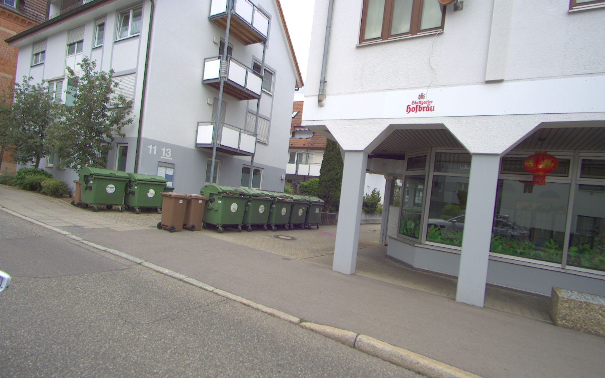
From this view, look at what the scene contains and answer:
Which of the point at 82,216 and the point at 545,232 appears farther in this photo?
the point at 82,216

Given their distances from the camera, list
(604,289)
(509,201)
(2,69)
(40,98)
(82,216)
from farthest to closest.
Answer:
(2,69)
(40,98)
(509,201)
(82,216)
(604,289)

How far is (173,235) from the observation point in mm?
8473

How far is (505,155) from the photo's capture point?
17.2ft

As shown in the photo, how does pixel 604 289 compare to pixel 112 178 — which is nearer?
pixel 604 289

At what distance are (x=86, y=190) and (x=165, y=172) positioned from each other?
3189 millimetres

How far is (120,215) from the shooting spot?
10796 millimetres

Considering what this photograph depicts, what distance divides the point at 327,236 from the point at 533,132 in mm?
8433

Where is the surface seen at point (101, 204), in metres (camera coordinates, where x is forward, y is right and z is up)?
(10.76, -6.93, -0.50)

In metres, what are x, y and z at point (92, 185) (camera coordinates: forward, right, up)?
(10.57, -7.09, 0.12)

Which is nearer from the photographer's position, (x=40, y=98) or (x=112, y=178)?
(x=112, y=178)

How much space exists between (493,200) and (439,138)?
2.28 meters

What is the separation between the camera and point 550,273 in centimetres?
647

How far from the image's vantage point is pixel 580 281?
6.19m

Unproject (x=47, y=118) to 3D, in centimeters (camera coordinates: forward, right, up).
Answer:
(1468, -1187, 317)

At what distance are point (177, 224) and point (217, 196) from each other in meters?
1.46

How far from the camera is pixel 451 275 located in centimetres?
742

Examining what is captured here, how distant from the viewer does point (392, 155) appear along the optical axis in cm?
994

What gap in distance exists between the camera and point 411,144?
314 inches

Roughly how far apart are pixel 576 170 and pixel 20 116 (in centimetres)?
2007

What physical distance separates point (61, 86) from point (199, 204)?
11.8 m

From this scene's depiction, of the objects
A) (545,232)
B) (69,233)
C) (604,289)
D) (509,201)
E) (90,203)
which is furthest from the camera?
(509,201)

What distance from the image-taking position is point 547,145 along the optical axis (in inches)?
260
